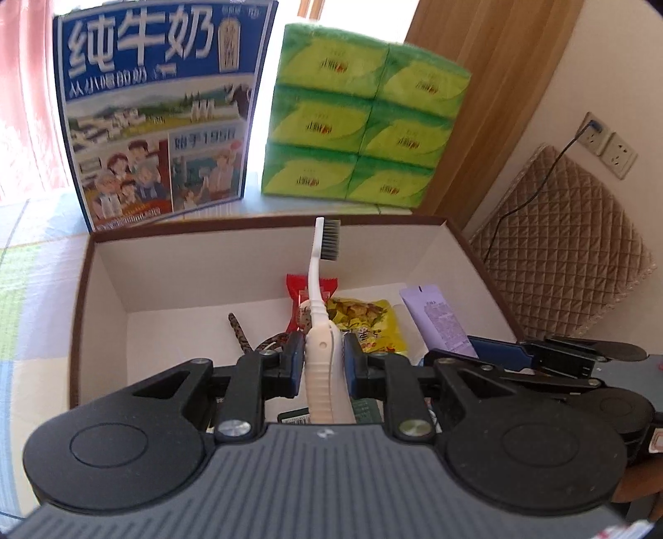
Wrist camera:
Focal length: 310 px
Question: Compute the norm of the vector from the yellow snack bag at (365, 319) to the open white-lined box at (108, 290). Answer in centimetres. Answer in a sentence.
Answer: The distance separating the yellow snack bag at (365, 319) and the open white-lined box at (108, 290) is roughly 24.4 cm.

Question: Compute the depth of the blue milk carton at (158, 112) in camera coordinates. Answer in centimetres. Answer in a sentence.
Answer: The depth at the blue milk carton at (158, 112) is 25.4 cm.

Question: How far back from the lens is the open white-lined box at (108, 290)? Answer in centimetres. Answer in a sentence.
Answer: The distance from the camera to the open white-lined box at (108, 290) is 21.5 cm.

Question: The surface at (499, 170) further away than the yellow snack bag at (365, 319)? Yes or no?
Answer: yes

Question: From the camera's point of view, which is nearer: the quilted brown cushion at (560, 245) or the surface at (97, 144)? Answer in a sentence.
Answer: In the comparison between the quilted brown cushion at (560, 245) and the surface at (97, 144), the closer to the camera is the surface at (97, 144).

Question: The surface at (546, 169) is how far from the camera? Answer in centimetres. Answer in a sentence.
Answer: Looking through the camera, the surface at (546, 169) is about 59.1 cm away.

